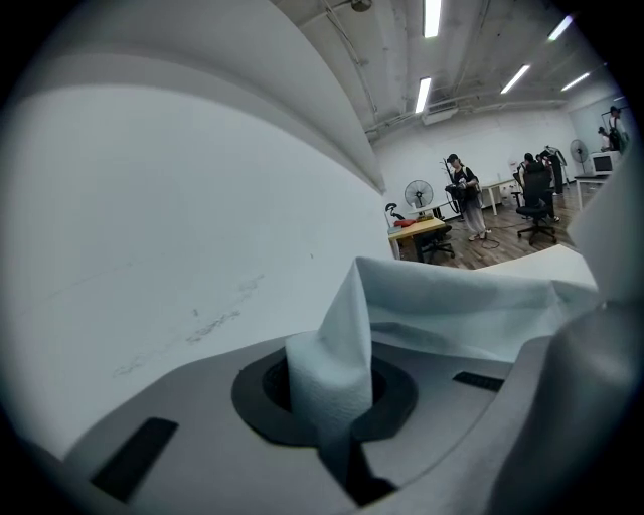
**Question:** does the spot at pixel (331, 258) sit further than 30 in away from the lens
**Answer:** no

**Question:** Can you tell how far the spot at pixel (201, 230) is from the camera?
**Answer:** 106 mm

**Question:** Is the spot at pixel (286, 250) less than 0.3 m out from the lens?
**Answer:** yes

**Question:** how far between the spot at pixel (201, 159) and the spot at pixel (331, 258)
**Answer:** 249 mm

